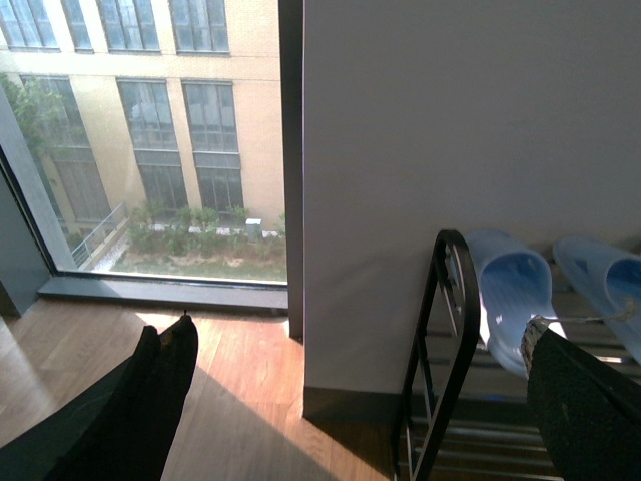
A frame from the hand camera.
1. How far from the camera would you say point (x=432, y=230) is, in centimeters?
52.7 cm
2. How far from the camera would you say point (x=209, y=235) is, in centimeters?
103.3 cm
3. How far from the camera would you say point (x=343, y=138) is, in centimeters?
48.0 cm
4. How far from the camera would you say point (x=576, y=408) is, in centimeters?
7.8 cm
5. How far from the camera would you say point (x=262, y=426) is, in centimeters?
85.3 cm
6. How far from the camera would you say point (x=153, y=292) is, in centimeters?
116.6 cm
